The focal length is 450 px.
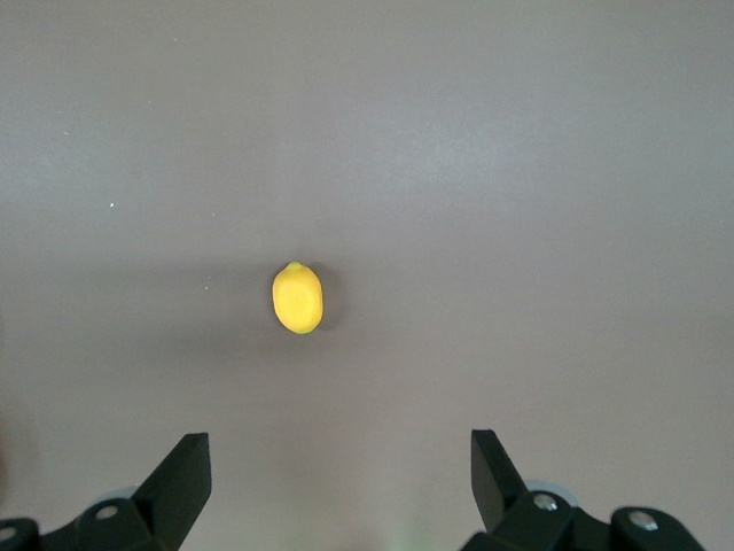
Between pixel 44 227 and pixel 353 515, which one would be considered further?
pixel 353 515

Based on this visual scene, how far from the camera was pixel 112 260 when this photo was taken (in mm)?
583

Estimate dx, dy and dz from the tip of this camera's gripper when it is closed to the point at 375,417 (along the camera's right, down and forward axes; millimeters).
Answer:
(19, 137, 461)

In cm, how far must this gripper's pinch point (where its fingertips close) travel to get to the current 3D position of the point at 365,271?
42.8

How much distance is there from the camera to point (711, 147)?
55.6 centimetres

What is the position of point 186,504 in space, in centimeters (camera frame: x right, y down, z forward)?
(-5.4, 6.7, 13.0)

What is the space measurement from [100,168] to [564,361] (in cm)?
66.5

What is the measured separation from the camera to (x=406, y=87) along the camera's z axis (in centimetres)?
54.3

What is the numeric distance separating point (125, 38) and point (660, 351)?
0.80 metres

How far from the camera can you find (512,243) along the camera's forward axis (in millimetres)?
579

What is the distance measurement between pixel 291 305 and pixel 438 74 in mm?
334

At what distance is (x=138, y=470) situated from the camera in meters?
0.64

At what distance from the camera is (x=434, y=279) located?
588mm

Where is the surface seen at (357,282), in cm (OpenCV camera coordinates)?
(-1.7, 0.7, 59.0)

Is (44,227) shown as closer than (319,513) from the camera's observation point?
Yes

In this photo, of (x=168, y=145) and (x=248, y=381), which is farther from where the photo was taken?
(x=248, y=381)

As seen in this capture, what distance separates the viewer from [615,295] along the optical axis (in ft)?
1.94

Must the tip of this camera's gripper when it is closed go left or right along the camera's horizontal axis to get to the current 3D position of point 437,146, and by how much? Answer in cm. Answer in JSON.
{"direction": "right", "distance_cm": 9.6}

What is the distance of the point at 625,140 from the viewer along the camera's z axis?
1.818 ft

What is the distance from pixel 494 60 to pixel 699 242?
358 millimetres

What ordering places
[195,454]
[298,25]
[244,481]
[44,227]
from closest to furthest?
1. [195,454]
2. [298,25]
3. [44,227]
4. [244,481]

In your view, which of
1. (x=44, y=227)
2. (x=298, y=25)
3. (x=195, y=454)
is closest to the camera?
(x=195, y=454)

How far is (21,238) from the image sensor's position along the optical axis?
1.896ft

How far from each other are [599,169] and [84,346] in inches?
28.51

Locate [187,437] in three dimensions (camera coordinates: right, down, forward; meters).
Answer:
(-0.063, 0.055, 0.151)

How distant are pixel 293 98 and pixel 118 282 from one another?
33.5cm

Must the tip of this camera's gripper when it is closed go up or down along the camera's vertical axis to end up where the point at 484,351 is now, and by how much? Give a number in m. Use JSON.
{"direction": "down", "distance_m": 0.042}
